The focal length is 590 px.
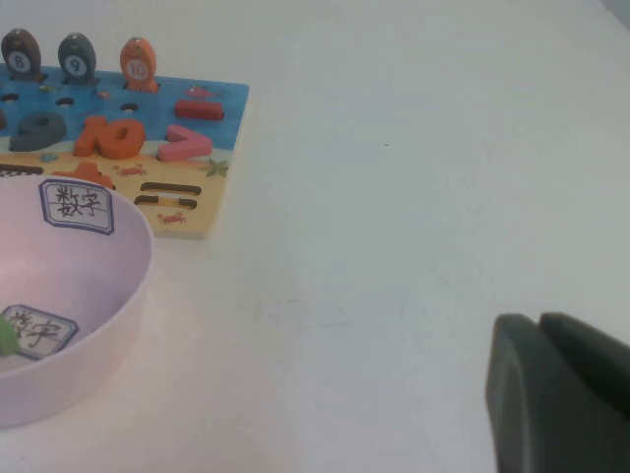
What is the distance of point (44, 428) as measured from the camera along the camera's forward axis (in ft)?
0.78

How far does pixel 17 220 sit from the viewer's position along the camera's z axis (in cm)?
28.8

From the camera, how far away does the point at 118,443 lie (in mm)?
233

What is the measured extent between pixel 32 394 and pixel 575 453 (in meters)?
0.20

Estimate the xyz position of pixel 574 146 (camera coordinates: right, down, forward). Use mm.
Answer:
(184, -67, 412)

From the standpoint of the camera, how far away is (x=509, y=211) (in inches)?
13.92

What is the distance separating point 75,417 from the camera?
0.24m

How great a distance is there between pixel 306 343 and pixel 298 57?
301 millimetres

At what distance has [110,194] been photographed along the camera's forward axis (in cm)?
27.9

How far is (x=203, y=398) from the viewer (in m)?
0.25

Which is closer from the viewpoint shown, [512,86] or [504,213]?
[504,213]

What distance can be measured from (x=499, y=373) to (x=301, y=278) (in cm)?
19.5

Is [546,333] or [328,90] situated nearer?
[546,333]

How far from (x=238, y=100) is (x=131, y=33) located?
5.83 inches

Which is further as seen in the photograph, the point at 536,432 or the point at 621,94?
the point at 621,94

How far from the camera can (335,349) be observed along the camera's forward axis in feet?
0.89

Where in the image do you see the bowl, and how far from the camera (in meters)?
(98, 285), 0.291 meters

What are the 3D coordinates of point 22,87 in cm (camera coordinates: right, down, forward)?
(-19.9, -10.9, 42.0)
